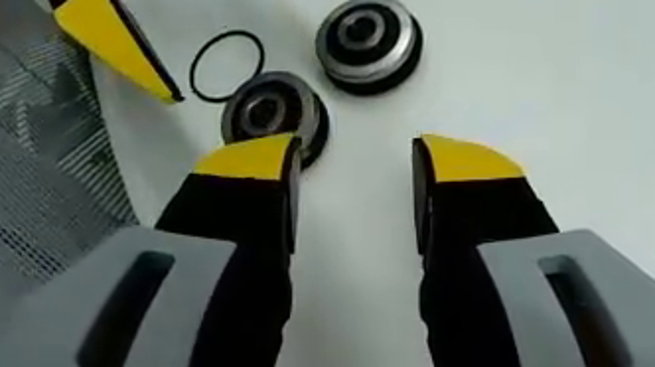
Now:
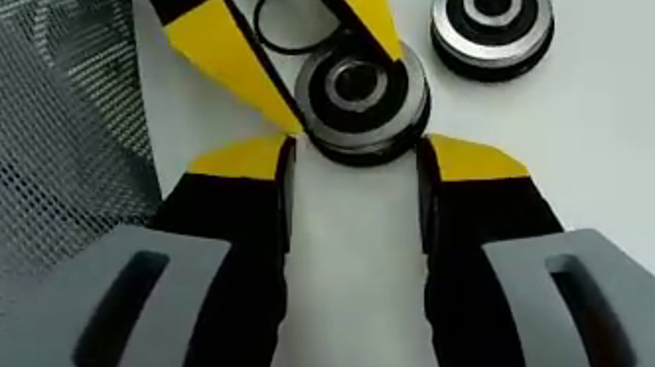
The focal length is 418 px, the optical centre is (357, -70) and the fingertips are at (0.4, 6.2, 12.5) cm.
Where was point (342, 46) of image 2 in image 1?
[254, 85]
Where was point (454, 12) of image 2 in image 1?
[334, 43]
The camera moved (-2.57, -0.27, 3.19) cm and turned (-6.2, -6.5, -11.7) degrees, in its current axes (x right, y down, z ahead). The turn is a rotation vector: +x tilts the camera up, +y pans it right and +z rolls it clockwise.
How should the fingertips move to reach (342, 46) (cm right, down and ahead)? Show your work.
In image 1: (254, 85)
Lens distortion: too large to triangulate
Estimated depth ≈ 13.4 cm
Right of the camera = (x - centre x) × depth / focal length = (342 - 357) × 13.4 / 418 = -0.5 cm
Down from the camera = (y - centre y) × depth / focal length = (46 - (-70)) × 13.4 / 418 = 3.7 cm
Offset = (right, down, depth) - fingertips = (-0.5, 3.7, 13.4) - (0.4, 6.2, 12.5) = (-0.9, -2.5, 0.9) cm
Would closing now pinch that exact spot? no
